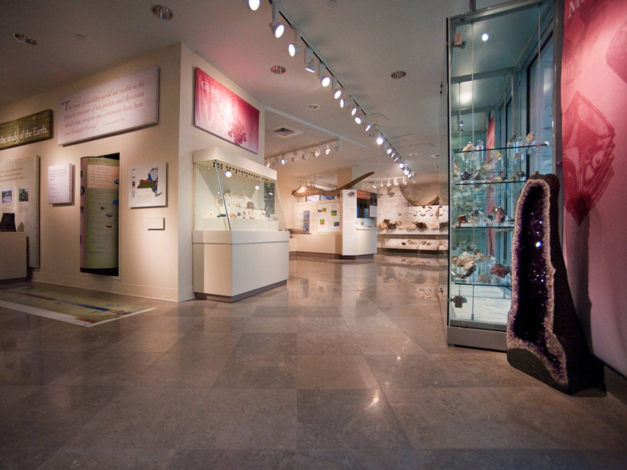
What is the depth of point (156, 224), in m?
4.020
